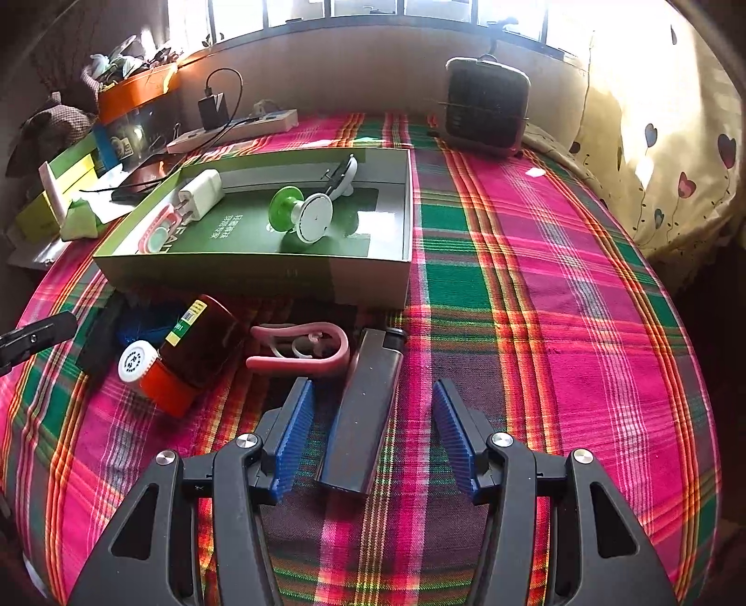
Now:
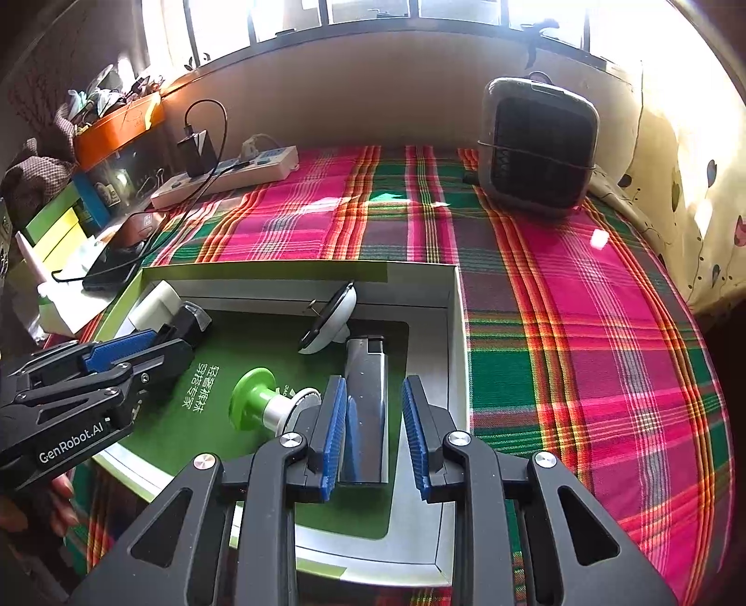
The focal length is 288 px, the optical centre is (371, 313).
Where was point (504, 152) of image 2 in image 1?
[455, 108]
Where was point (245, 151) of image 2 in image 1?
[255, 110]
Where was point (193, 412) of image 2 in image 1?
[220, 238]
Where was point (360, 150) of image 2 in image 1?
[348, 115]
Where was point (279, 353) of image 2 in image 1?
hidden
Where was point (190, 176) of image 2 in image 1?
[206, 129]
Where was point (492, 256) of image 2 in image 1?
[441, 168]
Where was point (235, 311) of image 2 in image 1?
[255, 190]
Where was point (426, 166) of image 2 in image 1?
[399, 125]
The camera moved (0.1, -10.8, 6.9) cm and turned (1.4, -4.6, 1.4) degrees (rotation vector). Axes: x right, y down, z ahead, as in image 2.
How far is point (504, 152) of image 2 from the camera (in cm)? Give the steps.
In image 1: (455, 108)
Lens distortion: too large to triangulate
Depth by eye ~ 21.3 cm
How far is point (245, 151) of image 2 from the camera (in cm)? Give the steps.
In image 1: (255, 110)
Lens distortion: too large to triangulate
Depth by eye ~ 33.6 cm
